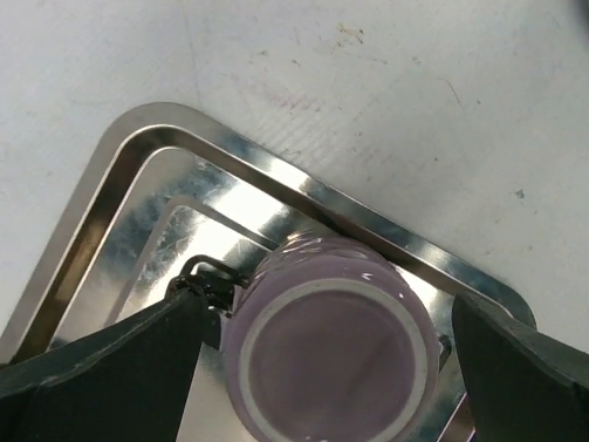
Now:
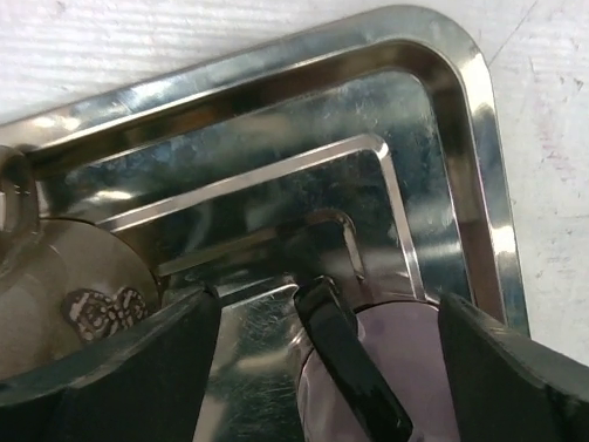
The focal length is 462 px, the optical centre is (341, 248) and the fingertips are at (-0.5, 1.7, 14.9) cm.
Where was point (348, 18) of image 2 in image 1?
[88, 165]
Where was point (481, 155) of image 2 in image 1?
[234, 151]
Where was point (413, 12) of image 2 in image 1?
[121, 121]
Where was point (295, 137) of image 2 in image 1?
[133, 237]
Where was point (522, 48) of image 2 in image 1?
[209, 72]
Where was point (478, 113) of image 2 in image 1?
[210, 132]
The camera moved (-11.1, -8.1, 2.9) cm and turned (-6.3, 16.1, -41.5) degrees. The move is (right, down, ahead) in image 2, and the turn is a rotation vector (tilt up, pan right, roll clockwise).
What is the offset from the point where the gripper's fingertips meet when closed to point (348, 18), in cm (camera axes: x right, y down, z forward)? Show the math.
In image 1: (88, 165)
Lens distortion: small
Corrected for the turn = (88, 165) rotated by (6.3, -16.1, 41.5) degrees = (59, -145)
Shift in x = 59 - 348 = -289 px
Pixels from centre = 59 - 341 = -282 px
Depth = (focal length · move right - pixels from centre · move ahead) / shift = (462 · (-11.1) - (-282) · 2.9) / (-289) = (-5128.2 - (-817.8)) / (-289) = -4310.4 / (-289) = 14.9 cm
Right of the camera = (x - centre x) · depth / focal length = (348 - 341) · 14.9 / 462 = 0.2 cm
Down from the camera = (y - centre y) · depth / focal length = (18 - 248) · 14.9 / 462 = -7.4 cm
Offset = (right, down, depth) - fingertips = (0.2, -7.4, 14.9) - (-0.5, 1.7, 14.9) = (0.7, -9.1, 0.0) cm
If I closed now, would that point be between the fingertips? no
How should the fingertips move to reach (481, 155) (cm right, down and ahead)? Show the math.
In image 1: (234, 151)
Lens distortion: small
Corrected for the turn = (234, 151) rotated by (6.3, -16.1, 41.5) degrees = (216, -12)
Shift in x = 216 - 481 = -265 px
Pixels from centre = 216 - 341 = -125 px
Depth = (focal length · move right - pixels from centre · move ahead) / shift = (462 · (-11.1) - (-125) · 2.9) / (-265) = (-5128.2 - (-362.5)) / (-265) = -4765.7 / (-265) = 18.0 cm
Right of the camera = (x - centre x) · depth / focal length = (481 - 341) · 18.0 / 462 = 5.5 cm
Down from the camera = (y - centre y) · depth / focal length = (155 - 248) · 18.0 / 462 = -3.6 cm
Offset = (right, down, depth) - fingertips = (5.5, -3.6, 18.0) - (-0.5, 1.7, 14.9) = (6.0, -5.3, 3.1) cm
If I closed now, would that point be between the fingertips? no
